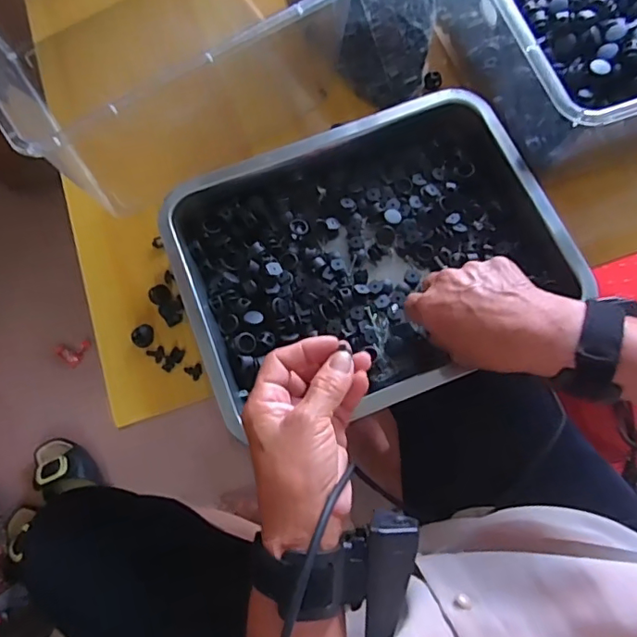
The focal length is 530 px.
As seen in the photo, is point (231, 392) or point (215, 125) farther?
point (215, 125)

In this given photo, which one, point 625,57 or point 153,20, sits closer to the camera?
point 625,57

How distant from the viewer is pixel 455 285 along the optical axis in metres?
0.38

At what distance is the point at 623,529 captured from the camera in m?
0.45

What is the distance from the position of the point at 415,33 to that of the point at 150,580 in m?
0.57

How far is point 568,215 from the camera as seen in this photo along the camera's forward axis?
0.58 m

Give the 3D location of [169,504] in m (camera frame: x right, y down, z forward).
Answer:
(-0.152, 0.190, 0.547)

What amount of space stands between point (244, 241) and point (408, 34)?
24.7cm

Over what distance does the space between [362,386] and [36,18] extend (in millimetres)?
559

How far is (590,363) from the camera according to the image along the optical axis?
12.39 inches

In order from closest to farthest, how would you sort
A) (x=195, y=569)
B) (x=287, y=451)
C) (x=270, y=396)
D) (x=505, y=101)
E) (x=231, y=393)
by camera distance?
(x=287, y=451) < (x=270, y=396) < (x=231, y=393) < (x=505, y=101) < (x=195, y=569)

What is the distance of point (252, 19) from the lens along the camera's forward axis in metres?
0.57

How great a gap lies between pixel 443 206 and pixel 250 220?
17.6 cm

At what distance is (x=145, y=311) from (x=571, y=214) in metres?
0.45

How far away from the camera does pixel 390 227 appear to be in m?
0.49

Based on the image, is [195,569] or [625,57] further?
[195,569]

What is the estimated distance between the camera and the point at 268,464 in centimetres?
31.3

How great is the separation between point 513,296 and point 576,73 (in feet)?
0.76

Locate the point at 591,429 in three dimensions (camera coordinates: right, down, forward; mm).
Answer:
(323, 131, 634)

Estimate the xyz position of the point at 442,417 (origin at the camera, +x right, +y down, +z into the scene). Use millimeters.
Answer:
(122, 98, 529)

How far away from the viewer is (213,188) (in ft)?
1.55

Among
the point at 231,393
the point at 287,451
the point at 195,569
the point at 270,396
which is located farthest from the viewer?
the point at 195,569

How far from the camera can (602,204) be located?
1.845 feet
